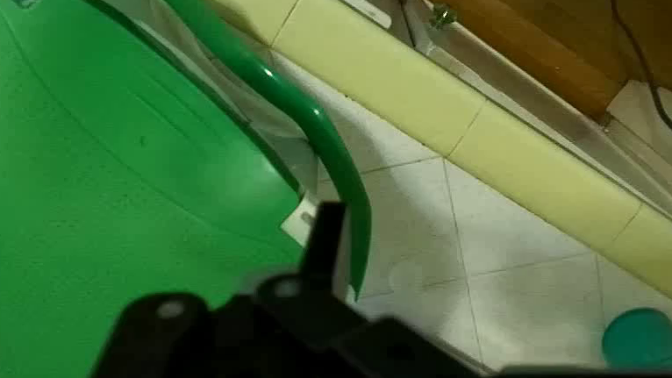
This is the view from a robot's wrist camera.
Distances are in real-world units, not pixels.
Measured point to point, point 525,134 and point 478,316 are 17.0 cm apart.
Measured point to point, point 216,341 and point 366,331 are 3.1 cm apart.
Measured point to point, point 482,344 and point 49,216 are 40.2 cm apart.
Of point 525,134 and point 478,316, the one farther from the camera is point 478,316.
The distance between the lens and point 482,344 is 55.7 cm.
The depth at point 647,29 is 127.1 cm.
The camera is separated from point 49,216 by 25.6 cm.
